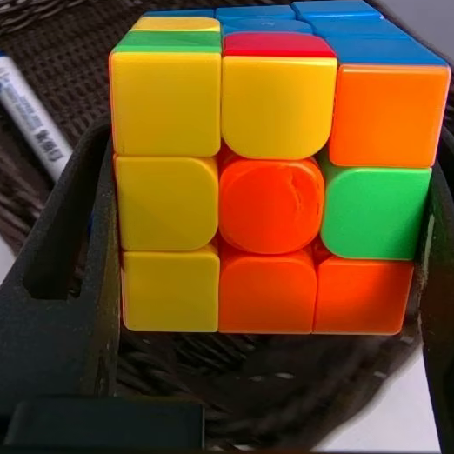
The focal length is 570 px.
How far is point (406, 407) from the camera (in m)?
0.283
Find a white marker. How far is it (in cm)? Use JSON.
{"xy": [17, 97], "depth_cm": 28.8}
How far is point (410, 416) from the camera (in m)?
0.280
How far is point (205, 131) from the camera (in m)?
0.105
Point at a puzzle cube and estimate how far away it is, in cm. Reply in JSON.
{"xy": [277, 63], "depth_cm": 10.0}
